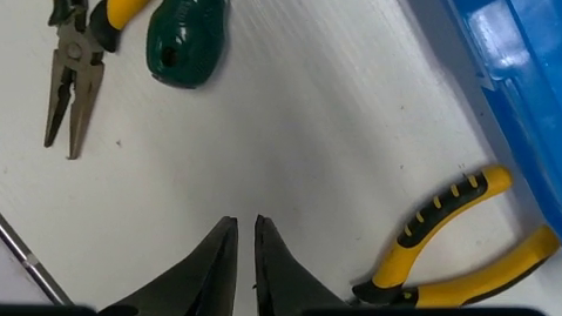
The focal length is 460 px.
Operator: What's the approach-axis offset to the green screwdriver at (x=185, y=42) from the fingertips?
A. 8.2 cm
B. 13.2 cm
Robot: A. 8.2 cm
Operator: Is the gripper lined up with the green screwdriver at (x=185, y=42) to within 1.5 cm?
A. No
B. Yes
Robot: A. No
